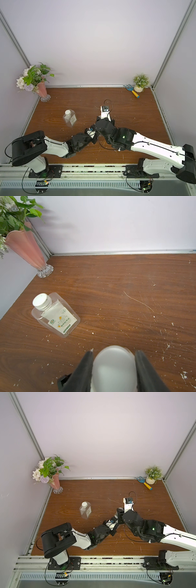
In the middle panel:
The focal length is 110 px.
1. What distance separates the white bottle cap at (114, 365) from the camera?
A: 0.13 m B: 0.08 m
B
